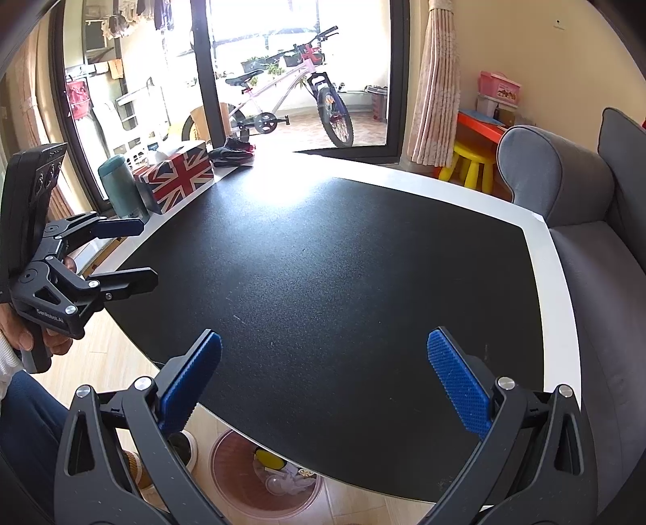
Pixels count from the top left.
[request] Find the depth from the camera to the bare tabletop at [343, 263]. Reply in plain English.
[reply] The depth is 12.4 inches.
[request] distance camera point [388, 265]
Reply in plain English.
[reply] It's roughly 12.1 inches from the lens.
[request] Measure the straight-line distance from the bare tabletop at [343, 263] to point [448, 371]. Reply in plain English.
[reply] Roughly 9.2 inches.
